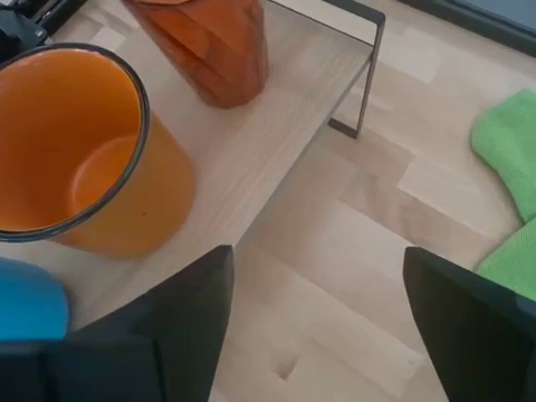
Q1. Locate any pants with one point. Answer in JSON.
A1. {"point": null}

